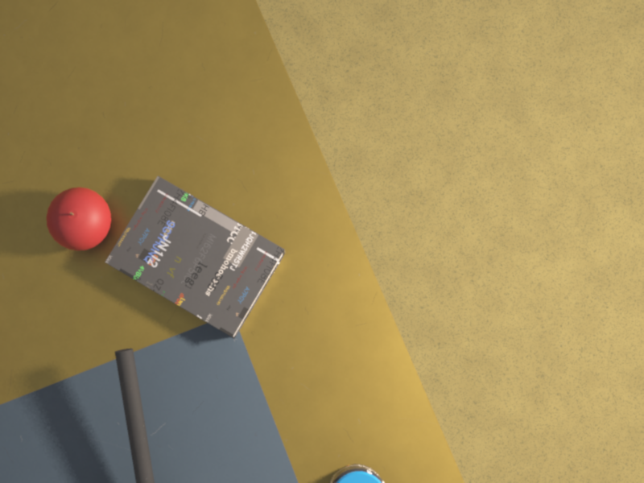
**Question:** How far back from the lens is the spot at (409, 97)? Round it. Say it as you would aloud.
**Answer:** two hundred thirty-nine centimetres

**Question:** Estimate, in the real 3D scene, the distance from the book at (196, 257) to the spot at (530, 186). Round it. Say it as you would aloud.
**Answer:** one hundred four centimetres

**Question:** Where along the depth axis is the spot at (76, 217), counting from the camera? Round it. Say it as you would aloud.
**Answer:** one hundred forty-seven centimetres

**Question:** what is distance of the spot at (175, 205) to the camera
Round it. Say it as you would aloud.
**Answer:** one hundred fifty-one centimetres

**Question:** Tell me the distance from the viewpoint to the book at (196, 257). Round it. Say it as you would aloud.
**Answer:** one hundred fifty centimetres

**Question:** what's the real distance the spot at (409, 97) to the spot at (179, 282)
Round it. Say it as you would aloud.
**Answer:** one hundred one centimetres

